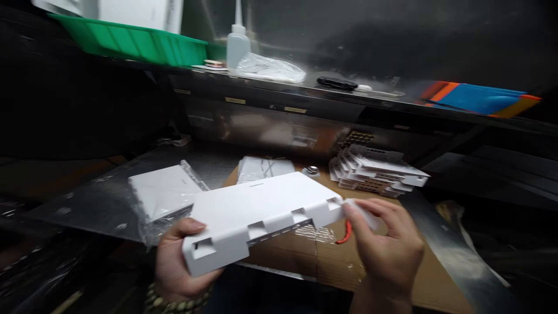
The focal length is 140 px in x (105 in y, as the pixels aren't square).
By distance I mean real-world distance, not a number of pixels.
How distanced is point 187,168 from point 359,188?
0.670 metres

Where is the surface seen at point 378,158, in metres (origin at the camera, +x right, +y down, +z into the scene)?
(0.398, -0.001, 0.535)

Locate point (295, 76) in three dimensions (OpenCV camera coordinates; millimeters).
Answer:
(47, -272, 341)

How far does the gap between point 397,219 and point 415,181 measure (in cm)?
42.0

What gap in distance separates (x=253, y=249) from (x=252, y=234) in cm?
20.3

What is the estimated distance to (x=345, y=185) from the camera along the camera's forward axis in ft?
1.794

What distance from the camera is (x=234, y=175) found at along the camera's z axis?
0.518 m

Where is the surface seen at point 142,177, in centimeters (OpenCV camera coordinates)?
(-43.7, 8.2, 44.3)

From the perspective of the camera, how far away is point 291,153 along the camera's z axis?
686mm

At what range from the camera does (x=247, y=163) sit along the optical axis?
22.24 inches

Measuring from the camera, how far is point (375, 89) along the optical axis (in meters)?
0.408

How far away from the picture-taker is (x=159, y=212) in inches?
13.50

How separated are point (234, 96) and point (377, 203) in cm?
65.7

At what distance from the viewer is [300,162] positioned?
0.634 m

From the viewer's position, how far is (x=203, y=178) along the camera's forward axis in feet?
1.633

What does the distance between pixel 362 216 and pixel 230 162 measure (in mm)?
506

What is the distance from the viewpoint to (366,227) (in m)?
0.186

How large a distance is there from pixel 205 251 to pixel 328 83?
1.797ft
